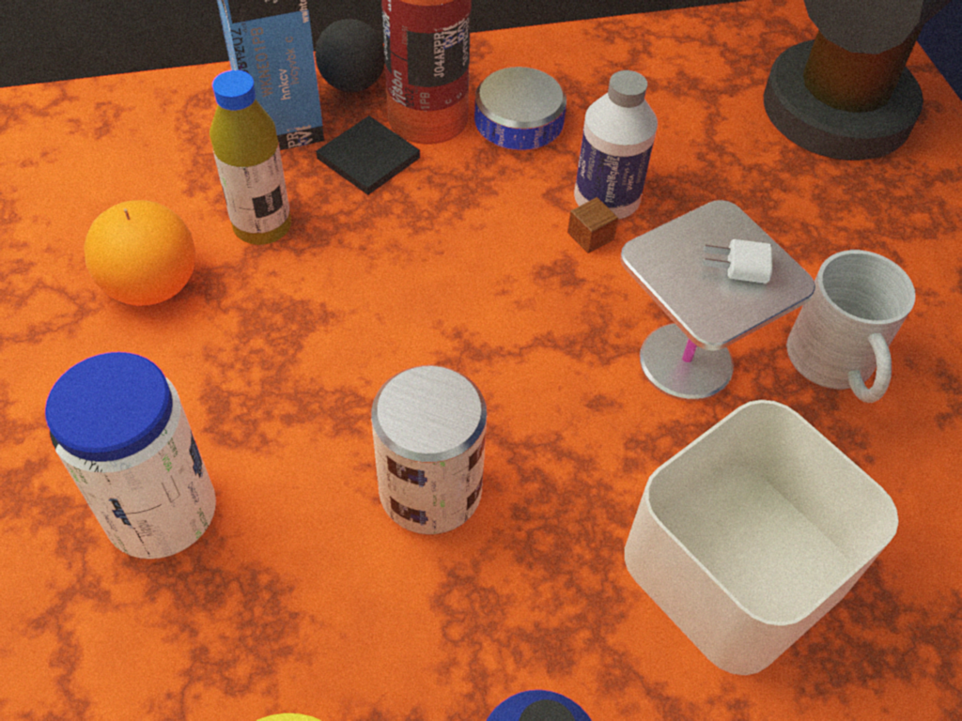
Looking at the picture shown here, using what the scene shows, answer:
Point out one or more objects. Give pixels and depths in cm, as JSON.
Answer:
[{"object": "mug", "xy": [845, 337], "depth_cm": 75.4}, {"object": "tile", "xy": [368, 155], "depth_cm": 92.4}]

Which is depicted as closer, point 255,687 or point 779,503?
point 255,687

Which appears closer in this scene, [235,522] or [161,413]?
[161,413]

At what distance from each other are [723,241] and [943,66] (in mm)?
468

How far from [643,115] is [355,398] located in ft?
1.067

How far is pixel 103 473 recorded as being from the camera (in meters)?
0.598

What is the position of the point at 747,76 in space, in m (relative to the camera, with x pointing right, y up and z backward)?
(0.267, 0.285, -1.022)

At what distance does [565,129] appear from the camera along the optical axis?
968 millimetres

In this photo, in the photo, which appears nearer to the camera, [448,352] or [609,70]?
[448,352]

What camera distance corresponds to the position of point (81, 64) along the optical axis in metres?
1.107

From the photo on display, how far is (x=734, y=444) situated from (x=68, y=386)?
1.464 feet

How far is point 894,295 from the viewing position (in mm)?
778

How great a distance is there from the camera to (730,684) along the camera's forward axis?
66.3 centimetres

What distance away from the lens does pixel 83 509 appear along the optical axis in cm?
72.1

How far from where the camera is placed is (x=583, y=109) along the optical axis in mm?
985

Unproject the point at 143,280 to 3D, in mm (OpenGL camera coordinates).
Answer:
(-258, 61, -779)

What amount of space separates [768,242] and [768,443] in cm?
14.4

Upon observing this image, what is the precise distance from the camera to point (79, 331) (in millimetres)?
811
